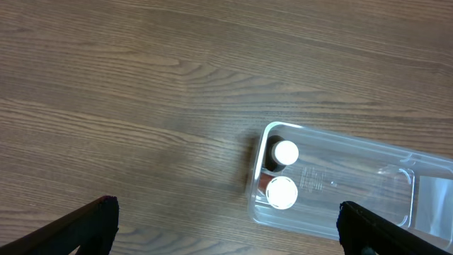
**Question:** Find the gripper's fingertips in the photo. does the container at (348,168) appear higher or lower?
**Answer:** higher

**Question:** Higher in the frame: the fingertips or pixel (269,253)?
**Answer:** the fingertips

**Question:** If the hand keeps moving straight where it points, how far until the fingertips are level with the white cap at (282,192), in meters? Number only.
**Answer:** 0.118

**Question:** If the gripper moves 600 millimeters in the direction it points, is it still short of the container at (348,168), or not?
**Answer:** no

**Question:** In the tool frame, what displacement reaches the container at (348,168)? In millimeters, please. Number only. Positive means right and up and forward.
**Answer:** (+212, -169, +258)

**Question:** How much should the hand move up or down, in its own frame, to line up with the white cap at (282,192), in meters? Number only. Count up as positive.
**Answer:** -0.096

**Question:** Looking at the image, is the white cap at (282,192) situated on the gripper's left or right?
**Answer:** right

